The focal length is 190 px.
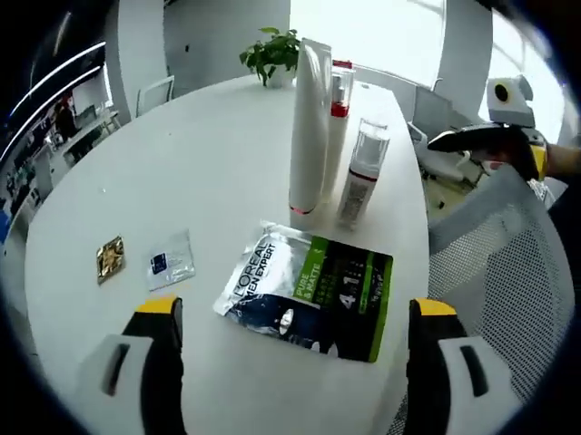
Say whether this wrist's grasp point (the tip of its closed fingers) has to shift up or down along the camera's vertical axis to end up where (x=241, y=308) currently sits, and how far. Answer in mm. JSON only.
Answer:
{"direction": "down", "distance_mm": 34}

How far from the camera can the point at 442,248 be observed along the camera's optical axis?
0.22m

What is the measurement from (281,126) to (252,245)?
334mm

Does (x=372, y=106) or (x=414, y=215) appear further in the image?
(x=372, y=106)

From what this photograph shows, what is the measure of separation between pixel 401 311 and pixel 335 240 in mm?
112

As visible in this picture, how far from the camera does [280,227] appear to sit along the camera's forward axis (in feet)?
0.73

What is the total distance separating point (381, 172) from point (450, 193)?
1.95 m

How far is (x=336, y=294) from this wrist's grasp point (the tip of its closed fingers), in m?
0.07

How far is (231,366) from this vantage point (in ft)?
0.40

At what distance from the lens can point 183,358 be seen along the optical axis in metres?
0.12

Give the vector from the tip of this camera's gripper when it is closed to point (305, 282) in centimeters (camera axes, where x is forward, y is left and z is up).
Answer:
(5.4, -1.3, -1.3)

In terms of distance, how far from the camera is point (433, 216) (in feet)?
4.29

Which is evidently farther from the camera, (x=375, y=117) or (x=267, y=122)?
(x=375, y=117)

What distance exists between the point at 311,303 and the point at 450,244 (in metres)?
0.22

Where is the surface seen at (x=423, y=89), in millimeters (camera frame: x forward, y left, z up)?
(1014, -1040, 1029)

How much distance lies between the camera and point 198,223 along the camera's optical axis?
0.735 ft

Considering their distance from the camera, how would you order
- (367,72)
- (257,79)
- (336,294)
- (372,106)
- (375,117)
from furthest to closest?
(367,72) → (257,79) → (372,106) → (375,117) → (336,294)

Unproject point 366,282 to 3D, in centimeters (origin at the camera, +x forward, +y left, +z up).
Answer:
(18.0, -7.4, -6.8)

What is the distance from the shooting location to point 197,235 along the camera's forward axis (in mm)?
212

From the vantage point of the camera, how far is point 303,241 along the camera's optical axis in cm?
20.9

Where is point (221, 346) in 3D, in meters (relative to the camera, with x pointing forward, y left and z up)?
(0.133, 0.066, -0.116)

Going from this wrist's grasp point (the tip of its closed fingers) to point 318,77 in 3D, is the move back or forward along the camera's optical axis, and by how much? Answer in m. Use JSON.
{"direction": "back", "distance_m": 0.022}

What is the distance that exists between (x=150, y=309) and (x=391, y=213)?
286 millimetres

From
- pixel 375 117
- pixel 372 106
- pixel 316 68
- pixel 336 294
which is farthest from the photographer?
pixel 372 106

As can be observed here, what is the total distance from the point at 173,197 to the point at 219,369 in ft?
0.81

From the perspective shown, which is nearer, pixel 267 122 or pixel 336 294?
pixel 336 294

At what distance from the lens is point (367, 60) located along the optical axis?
1539 mm
